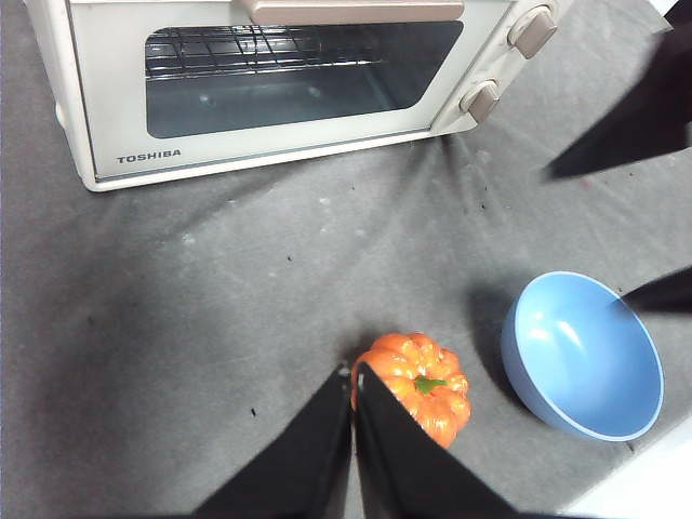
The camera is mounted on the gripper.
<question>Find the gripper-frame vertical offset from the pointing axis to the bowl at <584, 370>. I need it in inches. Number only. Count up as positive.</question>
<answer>-6.8</answer>
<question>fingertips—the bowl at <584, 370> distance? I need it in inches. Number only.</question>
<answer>14.7</answer>
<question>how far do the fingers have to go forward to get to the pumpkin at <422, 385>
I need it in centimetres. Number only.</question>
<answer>15.3</answer>
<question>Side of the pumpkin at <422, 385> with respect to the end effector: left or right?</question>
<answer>right</answer>
